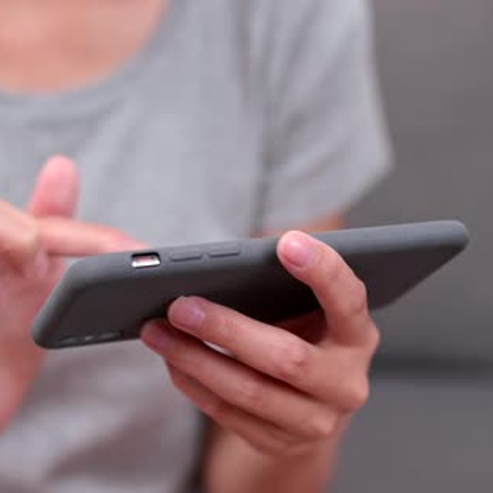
Q: Is the distance from the camera to pixel (293, 424) smaller than the distance from the camera to pixel (136, 389)? True or false?
A: true
Q: Which is closer to the camera if you compare the grey phone case and pixel (361, 105)?
A: the grey phone case
Q: How far off is pixel (78, 130) from whoever took this picture in inches?
A: 25 in
